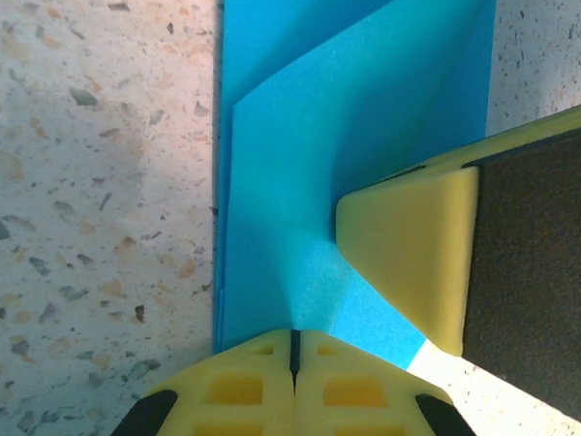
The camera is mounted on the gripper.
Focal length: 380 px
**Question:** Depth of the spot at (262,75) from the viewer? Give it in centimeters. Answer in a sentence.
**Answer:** The spot at (262,75) sits 8.8 centimeters from the camera.

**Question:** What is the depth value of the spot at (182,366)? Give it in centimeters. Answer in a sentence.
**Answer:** From where the picture was taken, the spot at (182,366) is about 8.2 centimeters away.

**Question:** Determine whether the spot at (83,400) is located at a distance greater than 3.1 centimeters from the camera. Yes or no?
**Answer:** Yes

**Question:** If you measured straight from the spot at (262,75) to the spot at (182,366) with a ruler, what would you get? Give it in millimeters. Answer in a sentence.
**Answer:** The Euclidean distance from the spot at (262,75) to the spot at (182,366) measures 68 millimeters.

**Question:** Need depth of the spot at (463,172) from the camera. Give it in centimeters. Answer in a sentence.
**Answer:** From where the picture was taken, the spot at (463,172) is about 6.0 centimeters away.

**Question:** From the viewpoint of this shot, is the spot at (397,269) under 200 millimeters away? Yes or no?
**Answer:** Yes

